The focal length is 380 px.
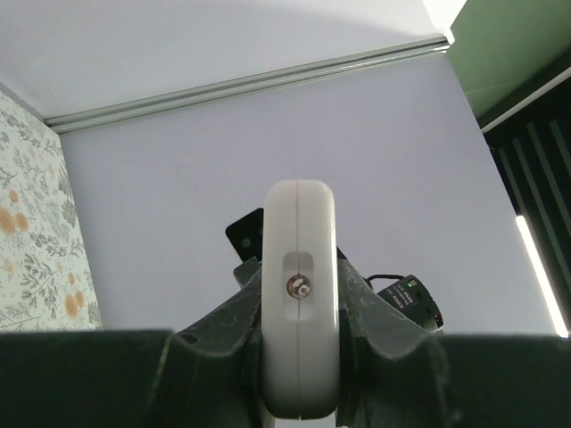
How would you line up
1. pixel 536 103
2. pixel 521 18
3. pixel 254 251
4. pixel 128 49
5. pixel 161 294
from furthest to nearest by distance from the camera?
1. pixel 536 103
2. pixel 521 18
3. pixel 161 294
4. pixel 128 49
5. pixel 254 251

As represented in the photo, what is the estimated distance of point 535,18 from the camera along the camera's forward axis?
1371 millimetres

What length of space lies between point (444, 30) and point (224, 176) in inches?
25.74

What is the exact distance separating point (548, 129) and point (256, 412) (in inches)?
104.96

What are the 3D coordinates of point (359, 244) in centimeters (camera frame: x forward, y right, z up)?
(85.5, 16.7, -6.9)

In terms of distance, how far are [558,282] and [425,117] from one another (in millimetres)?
2061

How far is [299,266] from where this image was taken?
8.7 cm

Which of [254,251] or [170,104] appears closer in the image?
[254,251]

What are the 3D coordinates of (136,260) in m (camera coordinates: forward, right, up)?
(0.821, -0.306, -0.098)

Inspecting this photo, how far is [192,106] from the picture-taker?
2.935 ft

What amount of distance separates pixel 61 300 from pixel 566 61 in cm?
210.8

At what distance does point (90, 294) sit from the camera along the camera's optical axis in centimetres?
75.1

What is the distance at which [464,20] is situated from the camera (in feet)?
4.26

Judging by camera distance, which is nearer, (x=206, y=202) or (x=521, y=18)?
(x=206, y=202)

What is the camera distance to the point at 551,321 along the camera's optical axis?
2.771ft

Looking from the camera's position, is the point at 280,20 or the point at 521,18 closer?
the point at 280,20

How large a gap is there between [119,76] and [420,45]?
2.290 ft

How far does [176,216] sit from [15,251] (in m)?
0.33

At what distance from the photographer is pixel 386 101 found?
92.9 cm

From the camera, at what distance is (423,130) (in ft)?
3.02

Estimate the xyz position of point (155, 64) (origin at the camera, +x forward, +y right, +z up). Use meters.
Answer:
(0.766, -0.250, 0.290)

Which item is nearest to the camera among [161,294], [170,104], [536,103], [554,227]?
[161,294]

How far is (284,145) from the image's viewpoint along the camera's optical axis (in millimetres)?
890
